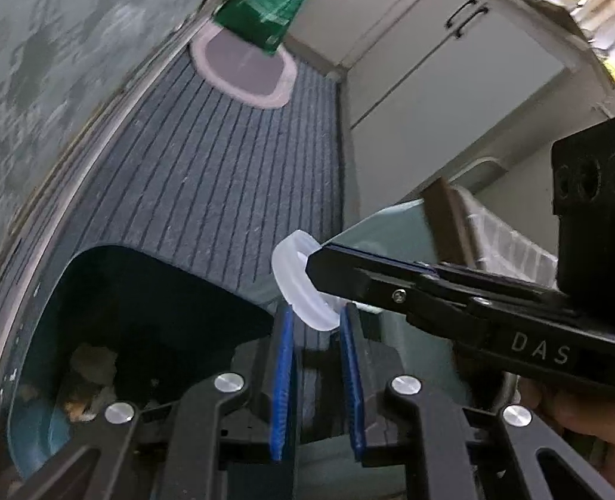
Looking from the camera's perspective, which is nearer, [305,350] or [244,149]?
[305,350]

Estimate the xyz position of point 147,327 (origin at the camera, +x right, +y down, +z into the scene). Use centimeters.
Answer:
(-18.4, 9.2, 39.1)

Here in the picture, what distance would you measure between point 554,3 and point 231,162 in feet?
2.678

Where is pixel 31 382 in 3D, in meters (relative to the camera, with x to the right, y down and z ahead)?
(-0.230, 0.116, 0.228)

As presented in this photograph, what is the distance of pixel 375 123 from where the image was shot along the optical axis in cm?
103.6

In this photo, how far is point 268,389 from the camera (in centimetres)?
8.3

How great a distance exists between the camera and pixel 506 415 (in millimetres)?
68

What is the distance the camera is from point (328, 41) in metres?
1.309

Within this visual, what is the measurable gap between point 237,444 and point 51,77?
0.337m

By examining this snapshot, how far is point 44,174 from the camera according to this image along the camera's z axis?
368mm

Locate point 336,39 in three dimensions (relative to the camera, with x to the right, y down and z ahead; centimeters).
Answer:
(11.2, -84.4, 129.8)

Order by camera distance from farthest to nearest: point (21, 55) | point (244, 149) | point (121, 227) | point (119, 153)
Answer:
point (244, 149) > point (119, 153) > point (121, 227) > point (21, 55)

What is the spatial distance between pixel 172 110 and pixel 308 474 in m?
0.798

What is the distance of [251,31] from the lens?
44.63 inches

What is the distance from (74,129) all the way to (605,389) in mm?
563

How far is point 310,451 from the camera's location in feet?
0.971

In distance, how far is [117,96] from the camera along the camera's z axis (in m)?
0.540

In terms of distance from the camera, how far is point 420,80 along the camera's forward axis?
914 mm

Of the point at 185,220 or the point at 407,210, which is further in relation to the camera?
the point at 185,220

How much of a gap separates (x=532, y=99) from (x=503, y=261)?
43.3 cm

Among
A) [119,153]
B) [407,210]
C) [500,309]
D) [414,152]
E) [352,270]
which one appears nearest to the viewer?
[500,309]

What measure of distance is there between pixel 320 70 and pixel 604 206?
1499 mm

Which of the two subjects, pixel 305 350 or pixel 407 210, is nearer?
pixel 407 210
